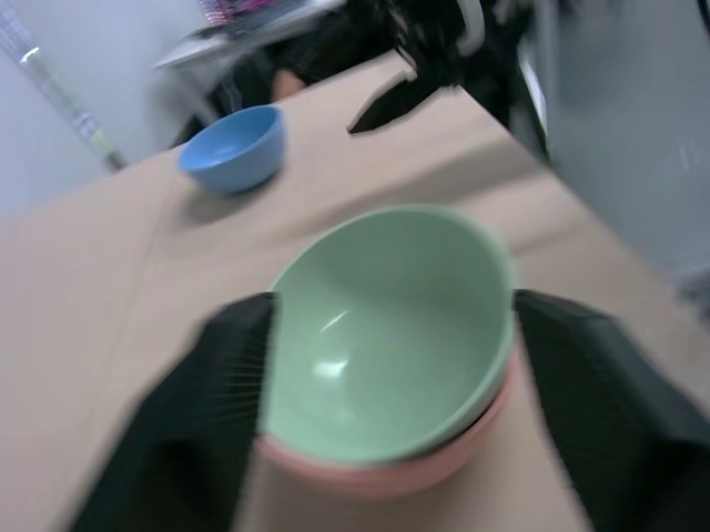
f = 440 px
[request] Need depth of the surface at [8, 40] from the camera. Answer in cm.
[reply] Around 103.4 cm
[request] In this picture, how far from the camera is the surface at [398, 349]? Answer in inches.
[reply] Around 9.3 in
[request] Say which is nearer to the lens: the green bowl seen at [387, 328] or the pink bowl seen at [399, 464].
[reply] The pink bowl
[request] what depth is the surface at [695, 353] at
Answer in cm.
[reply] Around 20.6 cm
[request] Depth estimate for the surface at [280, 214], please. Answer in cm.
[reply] Around 43.2 cm
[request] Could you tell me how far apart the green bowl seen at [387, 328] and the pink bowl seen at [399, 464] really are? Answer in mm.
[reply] Around 96 mm
